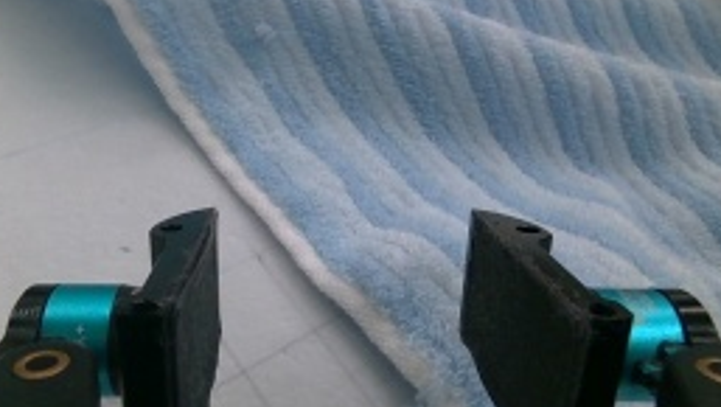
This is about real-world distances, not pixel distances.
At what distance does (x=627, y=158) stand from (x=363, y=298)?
0.11m

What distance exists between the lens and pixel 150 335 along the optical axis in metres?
0.07

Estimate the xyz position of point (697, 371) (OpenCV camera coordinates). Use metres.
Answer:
(0.036, 0.018, 0.070)

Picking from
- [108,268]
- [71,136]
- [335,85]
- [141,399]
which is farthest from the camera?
[335,85]

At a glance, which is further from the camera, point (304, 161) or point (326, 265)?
point (304, 161)

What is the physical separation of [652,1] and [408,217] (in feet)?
0.50

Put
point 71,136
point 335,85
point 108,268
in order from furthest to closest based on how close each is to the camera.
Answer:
point 335,85 > point 71,136 > point 108,268

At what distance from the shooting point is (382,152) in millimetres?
181

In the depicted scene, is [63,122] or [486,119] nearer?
[63,122]

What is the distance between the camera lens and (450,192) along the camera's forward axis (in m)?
0.18

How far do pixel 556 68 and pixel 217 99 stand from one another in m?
0.11

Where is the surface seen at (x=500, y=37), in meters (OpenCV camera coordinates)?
(0.044, -0.053, 0.205)

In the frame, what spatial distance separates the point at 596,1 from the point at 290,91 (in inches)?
5.28

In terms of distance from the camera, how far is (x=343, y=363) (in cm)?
13.4

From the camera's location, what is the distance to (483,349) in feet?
0.33

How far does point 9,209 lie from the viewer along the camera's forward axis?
0.14 meters

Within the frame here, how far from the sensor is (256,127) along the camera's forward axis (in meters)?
0.17

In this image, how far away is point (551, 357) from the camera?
0.265 ft

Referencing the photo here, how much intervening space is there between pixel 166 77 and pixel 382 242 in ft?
0.26

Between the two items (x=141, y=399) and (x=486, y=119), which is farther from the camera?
(x=486, y=119)

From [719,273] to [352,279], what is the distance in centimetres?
11.0

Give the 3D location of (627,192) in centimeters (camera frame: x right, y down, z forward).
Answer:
(8.1, -0.3, 20.0)

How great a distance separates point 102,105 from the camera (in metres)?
0.17
